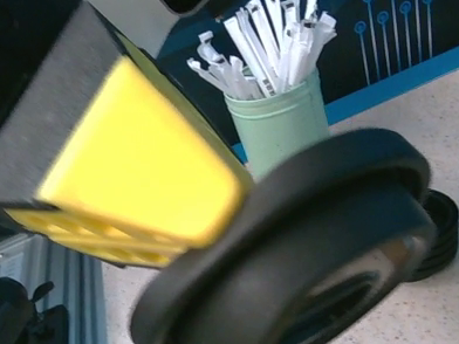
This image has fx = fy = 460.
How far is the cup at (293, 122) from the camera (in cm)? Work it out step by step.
Physical size ~ 9.9 cm
Endpoints: (241, 138), (325, 113)
Size in the image = sqrt((325 - 241)**2 + (138 - 113)**2) = 88 px
Depth = focal length * physical size / size in the image = 460 * 9.9 / 88 = 51.8 cm
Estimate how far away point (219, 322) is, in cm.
9.4
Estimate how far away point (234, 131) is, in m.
0.738
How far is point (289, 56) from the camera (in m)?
0.459
